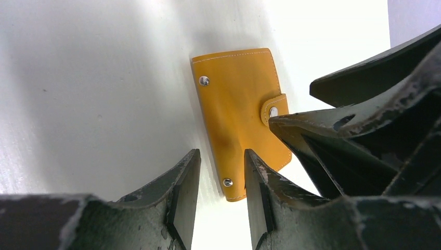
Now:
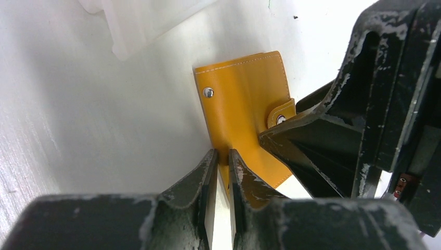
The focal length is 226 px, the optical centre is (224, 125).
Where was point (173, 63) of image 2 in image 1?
[217, 17]
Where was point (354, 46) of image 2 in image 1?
moved
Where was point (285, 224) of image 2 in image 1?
on the gripper
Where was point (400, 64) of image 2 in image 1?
moved
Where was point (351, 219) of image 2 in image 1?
on the gripper
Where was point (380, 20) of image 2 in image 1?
out of view
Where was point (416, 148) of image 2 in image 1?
moved
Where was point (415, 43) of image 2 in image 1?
out of view
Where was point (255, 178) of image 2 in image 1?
on the gripper
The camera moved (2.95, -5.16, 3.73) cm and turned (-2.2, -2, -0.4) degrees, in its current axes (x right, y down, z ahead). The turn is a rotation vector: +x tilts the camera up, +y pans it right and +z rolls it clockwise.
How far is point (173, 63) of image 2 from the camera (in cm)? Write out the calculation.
Match in image 1: (217, 17)
Lens distortion: small
With the camera's turn undone = (217, 17) rotated by (2.2, 2, 0.4) degrees = (226, 6)
Shift in y = 6 - 63 = -57 px
Pixels from centre = 6 - 125 = -119 px
Depth = (focal length * move down - pixels from centre * move ahead) / shift = (226 * (-5.16) - (-119) * 3.73) / (-57) = (-1166.16 - (-443.87)) / (-57) = -722.29 / (-57) = 12.7 cm
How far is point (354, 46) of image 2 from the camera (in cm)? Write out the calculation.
Match in image 1: it moved, so can't triangulate
Estimated depth: about 7.2 cm
